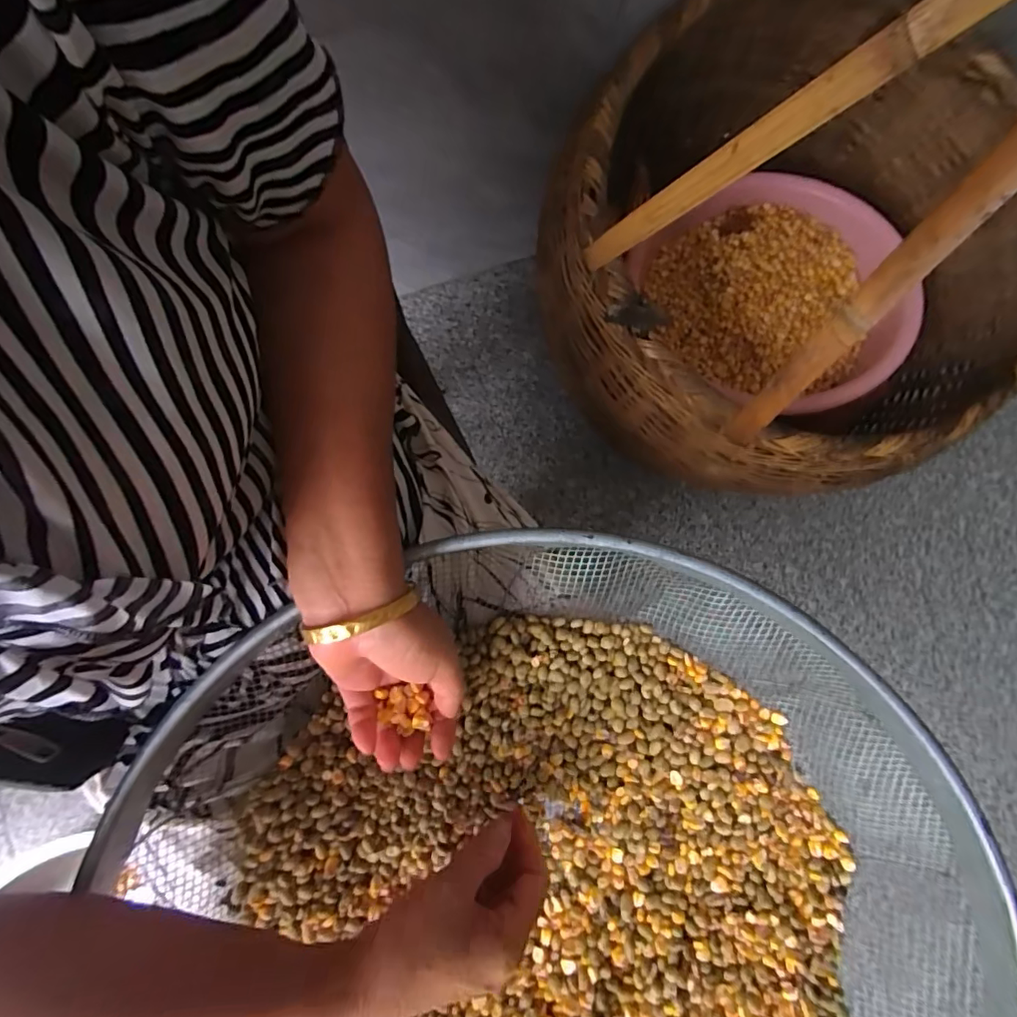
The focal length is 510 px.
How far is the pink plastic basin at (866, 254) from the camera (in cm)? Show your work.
Opposite edges: (716, 194), (873, 391)
True size ≈ 29.8 cm
Apparent size = √((873 - 716)² + (391 - 194)²) = 252 px
Distance = focal length · true size / apparent size = 510 · 29.8 / 252 = 60.3 cm
